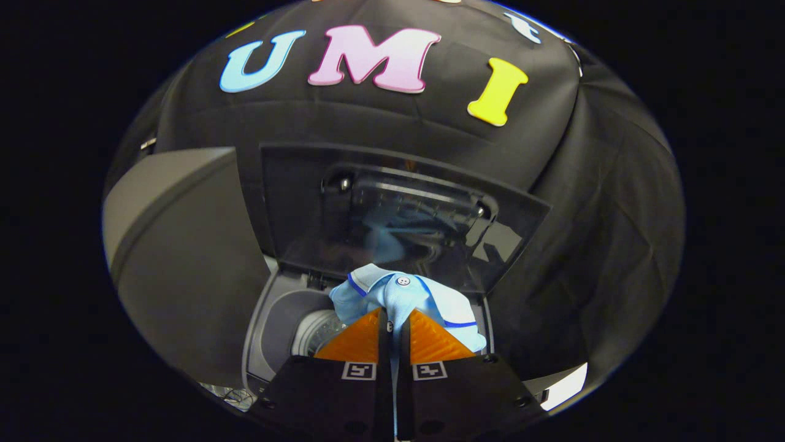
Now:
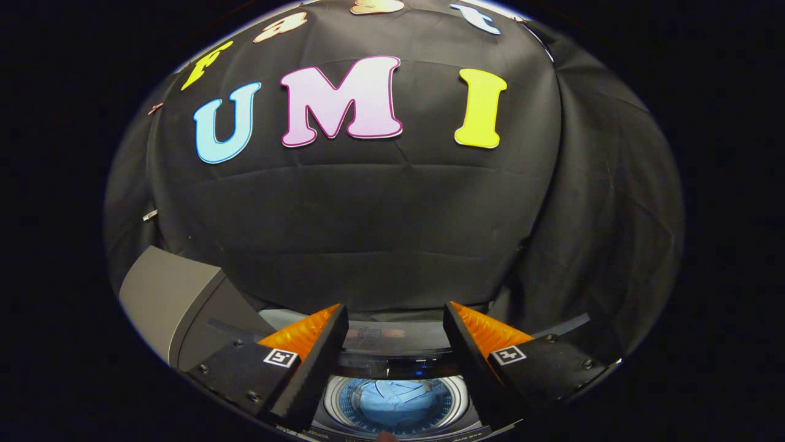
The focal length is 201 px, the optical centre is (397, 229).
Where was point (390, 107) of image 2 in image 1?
[419, 70]
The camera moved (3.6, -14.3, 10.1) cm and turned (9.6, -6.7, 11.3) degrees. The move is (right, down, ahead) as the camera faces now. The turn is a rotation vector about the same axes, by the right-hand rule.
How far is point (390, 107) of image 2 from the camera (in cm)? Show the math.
In image 1: (419, 70)
Lens distortion: too large to triangulate
Depth ≈ 29.7 cm
